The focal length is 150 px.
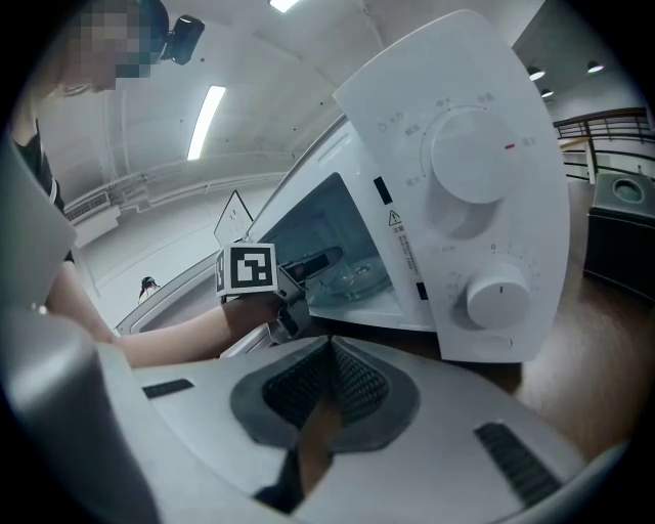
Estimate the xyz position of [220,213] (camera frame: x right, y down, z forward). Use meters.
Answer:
(-2.486, -1.089, 3.001)

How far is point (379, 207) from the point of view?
0.125 metres

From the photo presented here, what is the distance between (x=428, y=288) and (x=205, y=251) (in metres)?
3.713

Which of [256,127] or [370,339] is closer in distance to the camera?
[370,339]

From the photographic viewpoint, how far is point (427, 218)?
0.078 meters

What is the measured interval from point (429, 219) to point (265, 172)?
4.636 m

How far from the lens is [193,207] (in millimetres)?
2594

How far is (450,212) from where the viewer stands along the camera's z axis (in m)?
0.067

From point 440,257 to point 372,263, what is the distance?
273 millimetres

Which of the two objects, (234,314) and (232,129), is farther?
(232,129)

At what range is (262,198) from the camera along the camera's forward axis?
149.66 inches

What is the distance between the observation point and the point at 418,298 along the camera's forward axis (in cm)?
14.7

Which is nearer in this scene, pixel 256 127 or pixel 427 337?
pixel 427 337

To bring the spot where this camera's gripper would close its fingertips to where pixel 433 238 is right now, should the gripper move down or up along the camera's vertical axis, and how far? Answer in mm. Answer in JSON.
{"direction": "up", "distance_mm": 66}

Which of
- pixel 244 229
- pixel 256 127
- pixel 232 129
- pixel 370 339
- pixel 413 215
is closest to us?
pixel 413 215

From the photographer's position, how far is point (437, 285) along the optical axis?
0.095m

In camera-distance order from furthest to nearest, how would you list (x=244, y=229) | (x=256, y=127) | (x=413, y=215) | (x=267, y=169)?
(x=267, y=169) > (x=256, y=127) > (x=244, y=229) > (x=413, y=215)

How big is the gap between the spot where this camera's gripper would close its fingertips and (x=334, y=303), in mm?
185

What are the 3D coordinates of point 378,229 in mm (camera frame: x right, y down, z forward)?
(44, -29, 137)

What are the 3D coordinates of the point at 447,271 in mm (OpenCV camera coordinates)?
(75, 7, 85)

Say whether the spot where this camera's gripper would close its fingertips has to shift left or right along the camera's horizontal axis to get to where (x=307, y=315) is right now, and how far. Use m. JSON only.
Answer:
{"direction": "left", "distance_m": 0.028}

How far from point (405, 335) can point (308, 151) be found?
0.836 ft

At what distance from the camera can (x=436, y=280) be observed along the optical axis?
0.094m

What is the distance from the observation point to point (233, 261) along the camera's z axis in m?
0.170

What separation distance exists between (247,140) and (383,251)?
4.746m

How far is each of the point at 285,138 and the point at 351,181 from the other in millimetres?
5365

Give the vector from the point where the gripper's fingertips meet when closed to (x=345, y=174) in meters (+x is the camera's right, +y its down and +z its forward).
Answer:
(0.021, -0.130, 0.020)
